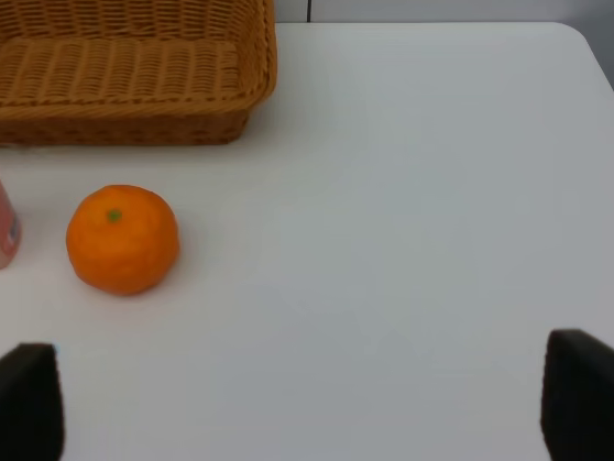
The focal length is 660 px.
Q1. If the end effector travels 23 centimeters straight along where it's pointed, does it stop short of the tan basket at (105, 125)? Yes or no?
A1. Yes

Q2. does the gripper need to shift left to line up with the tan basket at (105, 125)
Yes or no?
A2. Yes

